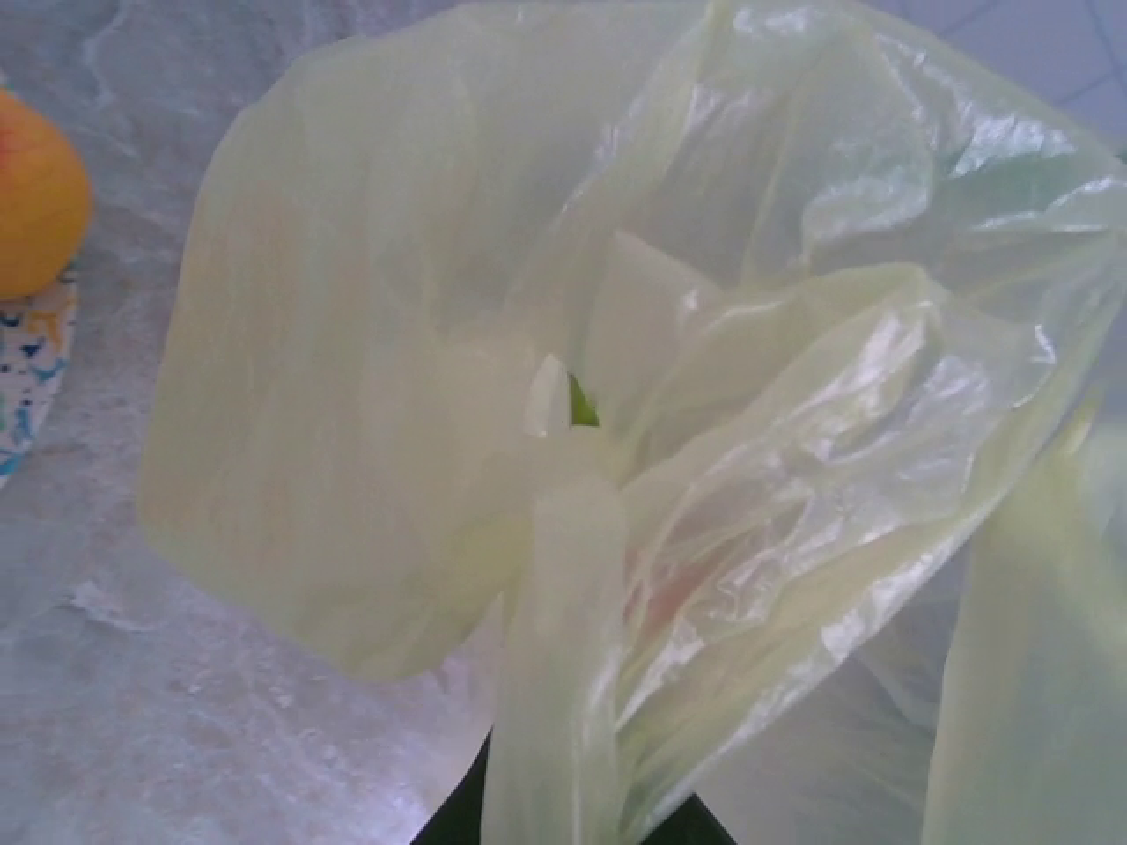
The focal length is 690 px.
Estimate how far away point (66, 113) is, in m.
0.237
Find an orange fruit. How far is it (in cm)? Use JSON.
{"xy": [44, 185], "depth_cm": 17.8}
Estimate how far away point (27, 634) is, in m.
0.200
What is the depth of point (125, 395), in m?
0.229
